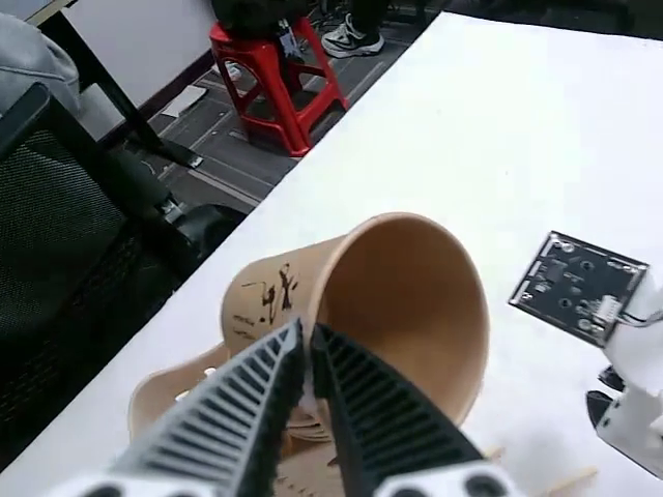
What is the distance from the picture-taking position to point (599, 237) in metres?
0.37

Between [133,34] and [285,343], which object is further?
[133,34]

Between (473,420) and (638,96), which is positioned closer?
(473,420)

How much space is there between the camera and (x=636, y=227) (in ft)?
1.21

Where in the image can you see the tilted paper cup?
(410, 300)

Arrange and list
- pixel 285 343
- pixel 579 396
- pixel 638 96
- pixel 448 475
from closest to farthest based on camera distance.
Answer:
pixel 448 475 → pixel 285 343 → pixel 579 396 → pixel 638 96

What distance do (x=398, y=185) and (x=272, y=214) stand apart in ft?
0.41

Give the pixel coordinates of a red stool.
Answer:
[275, 62]

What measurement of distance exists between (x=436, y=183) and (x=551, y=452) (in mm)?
235

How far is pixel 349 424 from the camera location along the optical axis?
0.09 metres

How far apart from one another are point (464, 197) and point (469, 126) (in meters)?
0.08

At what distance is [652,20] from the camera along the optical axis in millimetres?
1145

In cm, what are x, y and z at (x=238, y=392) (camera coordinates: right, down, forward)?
(-1.7, 3.1, 9.7)

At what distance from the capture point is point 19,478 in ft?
1.28

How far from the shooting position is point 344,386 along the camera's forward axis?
0.10m

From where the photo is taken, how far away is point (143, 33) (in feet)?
5.12

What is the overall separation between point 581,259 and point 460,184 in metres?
0.27

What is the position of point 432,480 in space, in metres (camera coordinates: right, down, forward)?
(0.018, 0.038, 0.075)

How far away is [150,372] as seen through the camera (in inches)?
16.17
